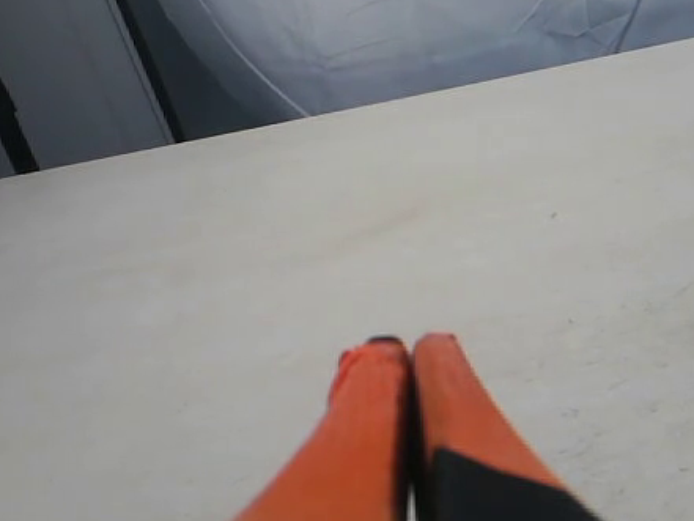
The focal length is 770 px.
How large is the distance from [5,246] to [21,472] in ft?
0.88

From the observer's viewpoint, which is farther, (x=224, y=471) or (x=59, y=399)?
(x=59, y=399)

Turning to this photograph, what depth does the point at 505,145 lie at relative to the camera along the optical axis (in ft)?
1.92

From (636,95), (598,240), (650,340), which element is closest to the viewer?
(650,340)

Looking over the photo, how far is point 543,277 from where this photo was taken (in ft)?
1.46

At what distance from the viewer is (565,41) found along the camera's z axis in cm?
75.0

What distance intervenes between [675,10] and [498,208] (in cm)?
36.9

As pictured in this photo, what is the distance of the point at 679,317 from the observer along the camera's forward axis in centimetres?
39.4

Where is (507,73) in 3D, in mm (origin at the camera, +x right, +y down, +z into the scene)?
(163, -190, 766)

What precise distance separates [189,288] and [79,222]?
17.1cm

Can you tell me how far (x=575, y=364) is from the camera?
0.38m

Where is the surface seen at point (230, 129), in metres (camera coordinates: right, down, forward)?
(-0.129, -0.145, 0.858)

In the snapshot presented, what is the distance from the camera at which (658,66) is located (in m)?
0.64

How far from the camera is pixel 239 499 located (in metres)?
0.37

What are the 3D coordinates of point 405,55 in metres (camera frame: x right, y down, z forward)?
(0.058, -0.206, 0.764)

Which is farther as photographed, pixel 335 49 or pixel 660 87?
pixel 335 49

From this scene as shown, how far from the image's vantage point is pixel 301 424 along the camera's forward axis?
0.40 meters

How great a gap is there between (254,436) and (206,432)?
28mm

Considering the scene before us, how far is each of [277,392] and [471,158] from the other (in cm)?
25.5

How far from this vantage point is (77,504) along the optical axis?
393mm

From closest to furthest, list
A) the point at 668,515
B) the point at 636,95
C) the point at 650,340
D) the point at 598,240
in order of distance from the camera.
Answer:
1. the point at 668,515
2. the point at 650,340
3. the point at 598,240
4. the point at 636,95

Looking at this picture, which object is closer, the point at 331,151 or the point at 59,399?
the point at 59,399

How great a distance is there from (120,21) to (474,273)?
53.8 cm
